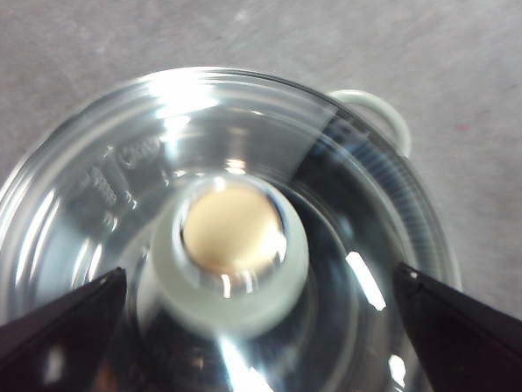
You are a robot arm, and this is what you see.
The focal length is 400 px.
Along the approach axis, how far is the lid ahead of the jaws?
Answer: approximately 2.9 cm
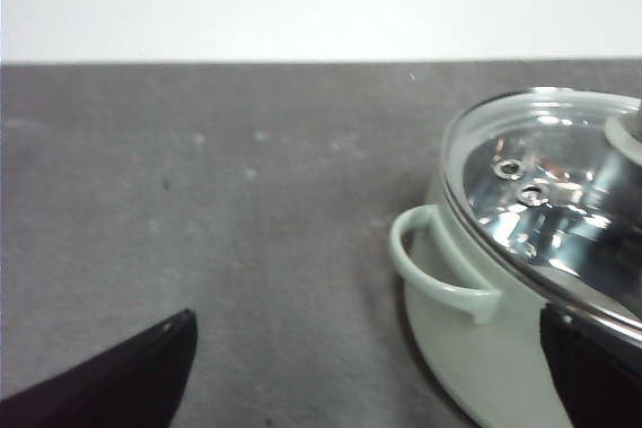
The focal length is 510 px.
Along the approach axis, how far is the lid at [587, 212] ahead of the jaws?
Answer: approximately 27.6 cm
